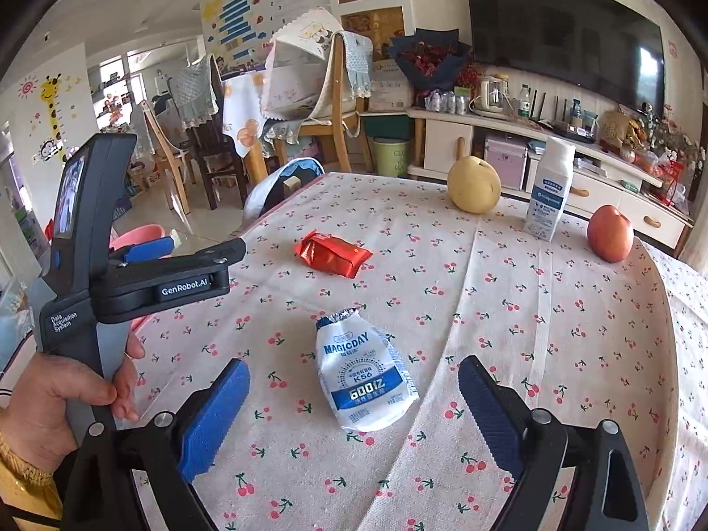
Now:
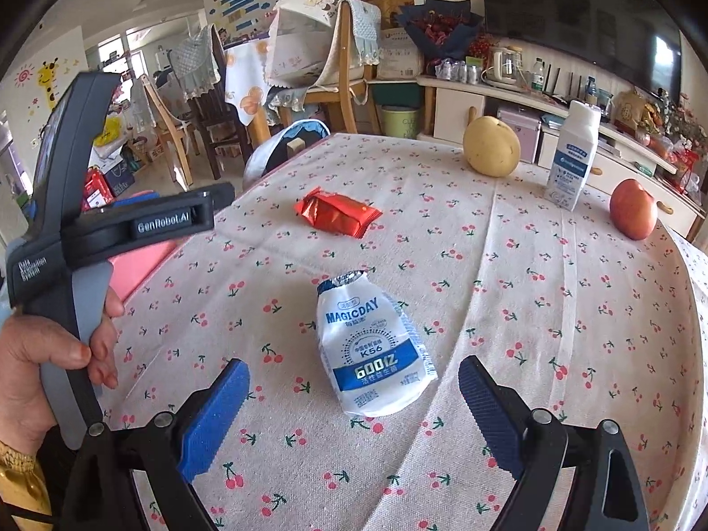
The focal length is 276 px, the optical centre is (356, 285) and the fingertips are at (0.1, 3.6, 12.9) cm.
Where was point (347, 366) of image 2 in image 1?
[343, 389]
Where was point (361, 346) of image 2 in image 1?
[354, 372]
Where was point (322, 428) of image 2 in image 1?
[322, 442]
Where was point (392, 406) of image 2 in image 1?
[381, 421]
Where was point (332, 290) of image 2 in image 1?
[329, 325]
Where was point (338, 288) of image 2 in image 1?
[334, 324]
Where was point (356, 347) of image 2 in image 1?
[350, 373]
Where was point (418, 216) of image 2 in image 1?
[404, 256]
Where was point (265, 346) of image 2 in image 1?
[271, 373]
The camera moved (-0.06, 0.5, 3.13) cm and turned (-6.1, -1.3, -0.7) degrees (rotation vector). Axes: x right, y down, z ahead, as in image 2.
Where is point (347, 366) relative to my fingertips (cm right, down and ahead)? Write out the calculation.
Match in image 1: (343, 389)
Lens distortion: too large to triangulate
Estimated depth ≈ 14.4 cm
Right of the camera ≈ -0.5 cm
Down from the camera ≈ 4.4 cm
Offset = (right, down, depth) - fingertips = (-0.5, 4.4, 14.4) - (0.1, 3.6, 12.9) = (-0.6, 0.8, 1.5) cm
Between the fingers? maybe
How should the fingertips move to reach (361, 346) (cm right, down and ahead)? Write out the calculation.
Match in image 1: (354, 372)
Lens distortion: small
Corrected for the turn = (354, 372) rotated by (6.1, 1.3, 0.7) degrees = (359, 341)
Shift in y = 341 - 346 = -5 px, too small to triangulate
Estimated depth ≈ 15.1 cm
Right of the camera = (x - centre x) * depth / focal length = (361 - 356) * 15.1 / 276 = 0.3 cm
Down from the camera = (y - centre y) * depth / focal length = (346 - 285) * 15.1 / 276 = 3.3 cm
Offset = (right, down, depth) - fingertips = (0.3, 3.3, 15.1) - (0.1, 3.6, 12.9) = (0.2, -0.3, 2.2) cm
Between the fingers? no
